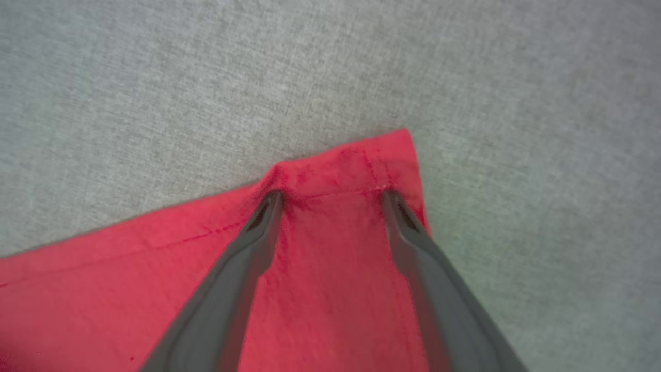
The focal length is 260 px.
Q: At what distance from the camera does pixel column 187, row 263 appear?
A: ~10.1 cm.
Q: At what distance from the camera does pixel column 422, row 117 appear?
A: ~9.4 cm.
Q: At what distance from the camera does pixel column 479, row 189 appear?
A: ~9.9 cm.
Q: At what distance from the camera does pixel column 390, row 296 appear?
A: ~10.5 cm.
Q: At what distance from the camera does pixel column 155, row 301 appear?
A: ~10.4 cm.
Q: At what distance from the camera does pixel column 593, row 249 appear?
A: ~10.4 cm.
